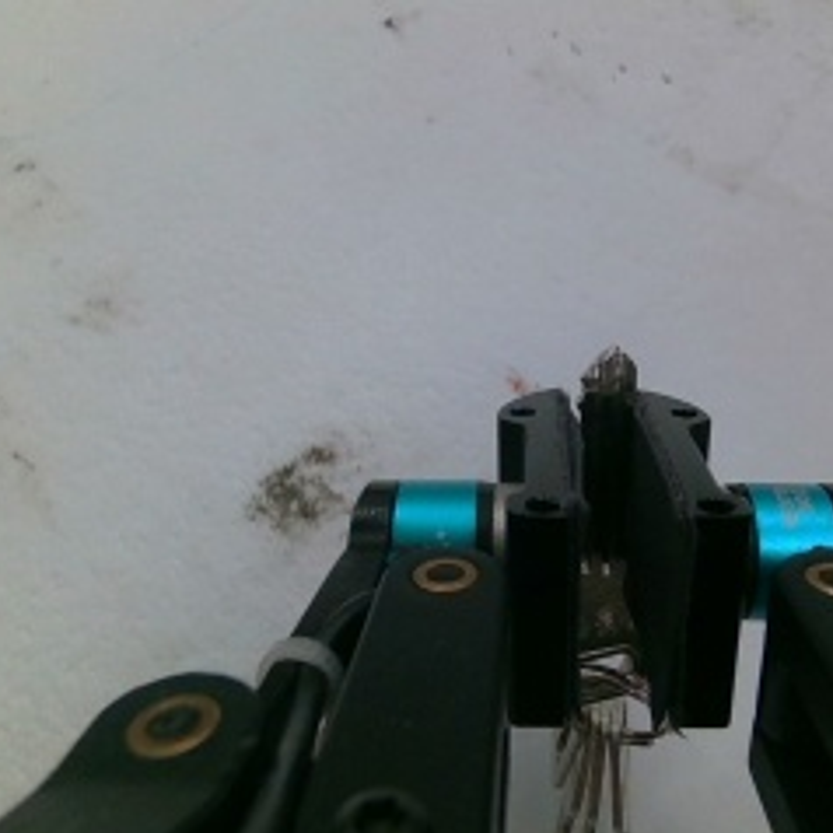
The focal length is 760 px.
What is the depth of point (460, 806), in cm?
4.8
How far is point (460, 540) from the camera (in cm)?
8.4
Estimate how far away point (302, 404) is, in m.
0.18
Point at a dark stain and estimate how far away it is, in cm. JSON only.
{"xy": [295, 502], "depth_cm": 16.9}
